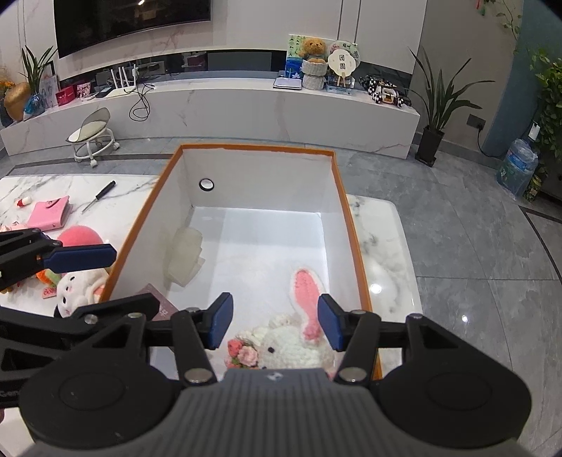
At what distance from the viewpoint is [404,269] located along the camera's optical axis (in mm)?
356

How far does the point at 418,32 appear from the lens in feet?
3.343

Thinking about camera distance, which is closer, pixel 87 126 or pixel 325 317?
pixel 325 317

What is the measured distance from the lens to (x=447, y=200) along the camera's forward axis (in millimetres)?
1174

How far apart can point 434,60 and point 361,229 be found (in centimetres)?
153.1

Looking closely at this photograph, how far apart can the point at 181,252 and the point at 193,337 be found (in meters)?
0.280

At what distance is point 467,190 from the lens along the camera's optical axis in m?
1.274

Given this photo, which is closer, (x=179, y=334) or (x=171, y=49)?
(x=179, y=334)

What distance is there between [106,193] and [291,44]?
1.320 m

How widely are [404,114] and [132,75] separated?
66.27 inches

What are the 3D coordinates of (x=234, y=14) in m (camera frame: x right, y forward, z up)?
(-0.242, 1.085, 1.259)

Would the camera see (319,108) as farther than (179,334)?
Yes

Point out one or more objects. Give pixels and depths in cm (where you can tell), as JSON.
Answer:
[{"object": "orange container", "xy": [351, 218]}, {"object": "screwdriver", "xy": [98, 197], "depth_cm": 42.6}, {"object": "pink wallet", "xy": [49, 213]}, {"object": "white crochet bunny", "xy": [295, 346]}, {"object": "white plush rabbit", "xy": [76, 292], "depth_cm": 22.2}, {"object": "marble table", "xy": [383, 246], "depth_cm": 38.4}]

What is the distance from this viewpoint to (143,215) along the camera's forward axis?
24.4cm

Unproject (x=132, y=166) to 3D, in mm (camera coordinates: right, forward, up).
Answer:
(-773, 1228, 378)

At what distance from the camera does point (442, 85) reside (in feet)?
3.711

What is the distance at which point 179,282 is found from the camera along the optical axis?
31.4cm

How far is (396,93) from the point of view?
1.208m
